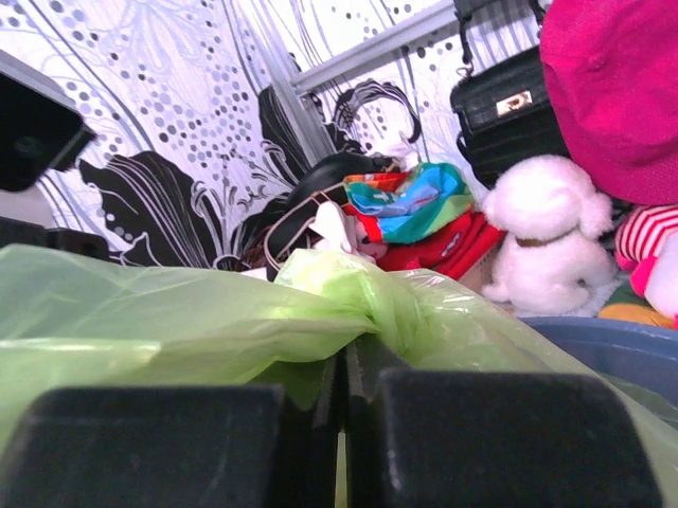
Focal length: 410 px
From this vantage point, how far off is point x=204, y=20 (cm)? 69.6 cm.
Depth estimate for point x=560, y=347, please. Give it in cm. 19.3 cm.
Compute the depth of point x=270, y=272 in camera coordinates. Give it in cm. 66.6 cm.
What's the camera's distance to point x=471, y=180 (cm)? 70.0 cm.
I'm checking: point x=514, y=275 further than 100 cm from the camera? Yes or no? No.
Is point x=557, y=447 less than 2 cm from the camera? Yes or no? No.
